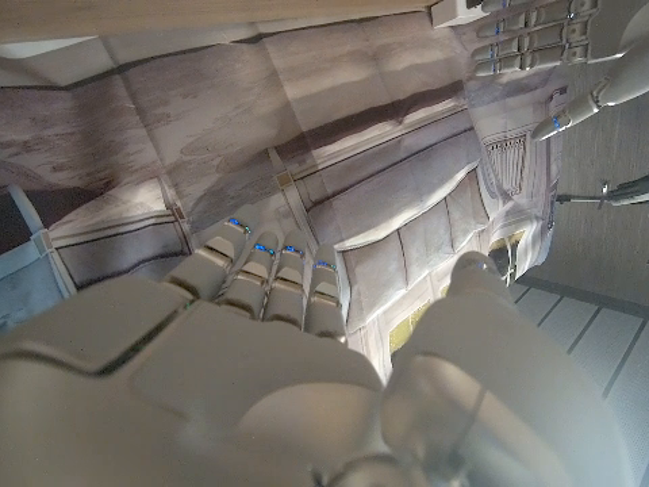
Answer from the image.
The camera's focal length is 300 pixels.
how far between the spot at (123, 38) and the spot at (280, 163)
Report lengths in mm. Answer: 266 mm
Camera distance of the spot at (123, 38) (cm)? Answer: 43.2 cm
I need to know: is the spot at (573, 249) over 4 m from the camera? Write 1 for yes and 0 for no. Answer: 0
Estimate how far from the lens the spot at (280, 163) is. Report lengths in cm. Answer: 54.1 cm
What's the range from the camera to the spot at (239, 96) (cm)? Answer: 51.5 cm
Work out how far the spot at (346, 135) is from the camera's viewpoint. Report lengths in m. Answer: 0.581 m
